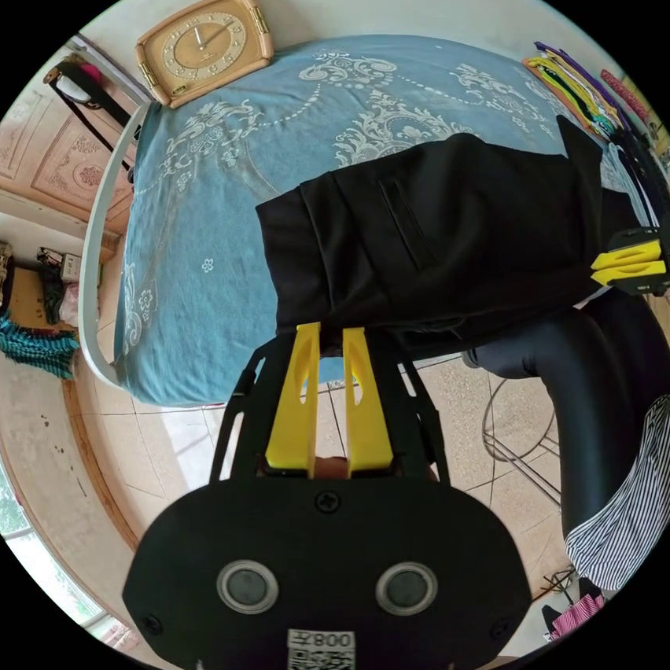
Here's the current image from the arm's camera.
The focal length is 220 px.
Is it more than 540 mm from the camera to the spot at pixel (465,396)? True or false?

True.

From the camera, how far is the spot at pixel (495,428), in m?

Its depth is about 1.149 m.

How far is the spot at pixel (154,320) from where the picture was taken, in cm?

About 46.5 cm from the camera.

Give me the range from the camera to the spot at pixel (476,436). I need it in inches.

46.3 in.

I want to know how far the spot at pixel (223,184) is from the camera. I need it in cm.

Looks like 46.7 cm.

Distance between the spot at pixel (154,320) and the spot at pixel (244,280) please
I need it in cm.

Estimated: 29.2 cm.

